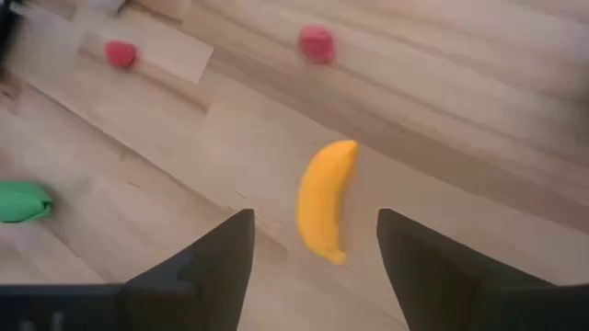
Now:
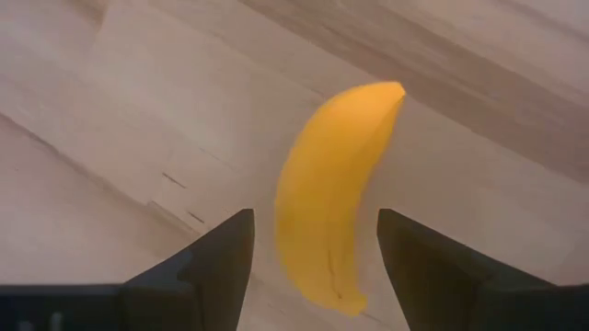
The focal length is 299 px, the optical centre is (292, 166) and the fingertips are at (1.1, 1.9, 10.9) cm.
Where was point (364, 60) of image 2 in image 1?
[345, 130]
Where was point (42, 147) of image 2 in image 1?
[167, 177]
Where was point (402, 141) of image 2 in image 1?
[366, 171]
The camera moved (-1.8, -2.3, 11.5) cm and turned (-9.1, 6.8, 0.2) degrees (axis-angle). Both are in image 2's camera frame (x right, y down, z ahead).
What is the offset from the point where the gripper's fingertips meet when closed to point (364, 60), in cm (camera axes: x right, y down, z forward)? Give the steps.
Same point in image 1: (345, 130)
Lens distortion: small
Corrected for the turn = (345, 130) rotated by (9.1, -6.8, -0.2) degrees = (310, 81)
Parallax in x = 310 - 364 = -54 px
Pixels from centre = 310 - 292 = 18 px
Depth = (focal length × move right - pixels from centre × move ahead) / parallax = (299 × (-1.8) - 18 × 11.5) / (-54) = (-538.2 - 207) / (-54) = -745.2 / (-54) = 13.8 cm
Right of the camera = (x - centre x) × depth / focal length = (364 - 292) × 13.8 / 299 = 3.3 cm
Down from the camera = (y - centre y) × depth / focal length = (60 - 166) × 13.8 / 299 = -4.9 cm
Offset = (right, down, depth) - fingertips = (3.3, -4.9, 13.8) - (1.1, 1.9, 10.9) = (2.2, -6.8, 2.9) cm
Between the fingers? no
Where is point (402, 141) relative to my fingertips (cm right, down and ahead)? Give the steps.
Same point in image 1: (366, 171)
Lens distortion: small
Corrected for the turn = (366, 171) rotated by (9.1, -6.8, -0.2) degrees = (330, 123)
Parallax in x = 330 - 402 = -72 px
Pixels from centre = 330 - 292 = 38 px
Depth = (focal length × move right - pixels from centre × move ahead) / parallax = (299 × (-1.8) - 38 × 11.5) / (-72) = (-538.2 - 437) / (-72) = -975.2 / (-72) = 13.5 cm
Right of the camera = (x - centre x) × depth / focal length = (402 - 292) × 13.5 / 299 = 5.0 cm
Down from the camera = (y - centre y) × depth / focal length = (141 - 166) × 13.5 / 299 = -1.1 cm
Offset = (right, down, depth) - fingertips = (5.0, -1.1, 13.5) - (1.1, 1.9, 10.9) = (3.9, -3.0, 2.6) cm
Between the fingers? no
